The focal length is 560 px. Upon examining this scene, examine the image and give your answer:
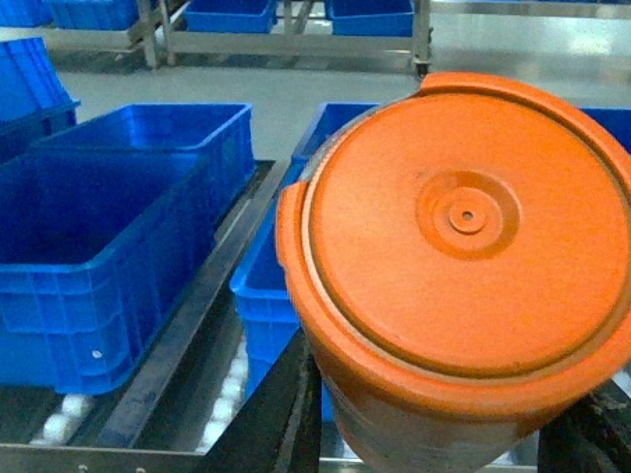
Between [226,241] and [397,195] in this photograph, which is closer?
[397,195]

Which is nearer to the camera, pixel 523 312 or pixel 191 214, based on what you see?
pixel 523 312

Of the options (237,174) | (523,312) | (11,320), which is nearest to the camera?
(523,312)

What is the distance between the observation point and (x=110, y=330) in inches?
25.19

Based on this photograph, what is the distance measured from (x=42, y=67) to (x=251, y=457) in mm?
1441

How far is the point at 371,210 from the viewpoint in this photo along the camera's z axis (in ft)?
0.213

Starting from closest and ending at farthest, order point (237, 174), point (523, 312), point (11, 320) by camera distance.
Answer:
1. point (523, 312)
2. point (11, 320)
3. point (237, 174)

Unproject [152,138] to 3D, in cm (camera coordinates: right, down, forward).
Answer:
(-39.7, -24.2, 140.3)

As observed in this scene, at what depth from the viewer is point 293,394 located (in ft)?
0.257

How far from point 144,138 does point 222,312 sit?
75.1 centimetres

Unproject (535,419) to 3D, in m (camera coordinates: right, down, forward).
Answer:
(0.025, 0.021, 0.063)

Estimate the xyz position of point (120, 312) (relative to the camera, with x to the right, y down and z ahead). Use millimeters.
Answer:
(-216, 84, 648)

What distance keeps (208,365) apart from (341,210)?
2.229 ft

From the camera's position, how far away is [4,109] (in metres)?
1.169

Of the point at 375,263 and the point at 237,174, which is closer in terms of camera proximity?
the point at 375,263

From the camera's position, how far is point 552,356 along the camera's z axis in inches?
2.33

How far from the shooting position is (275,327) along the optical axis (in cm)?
54.9

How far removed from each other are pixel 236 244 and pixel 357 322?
92.0 cm

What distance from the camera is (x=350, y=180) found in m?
0.067

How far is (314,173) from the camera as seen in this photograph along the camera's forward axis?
69 millimetres

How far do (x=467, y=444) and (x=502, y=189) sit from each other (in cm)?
3.5

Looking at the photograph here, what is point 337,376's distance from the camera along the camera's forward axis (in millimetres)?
69
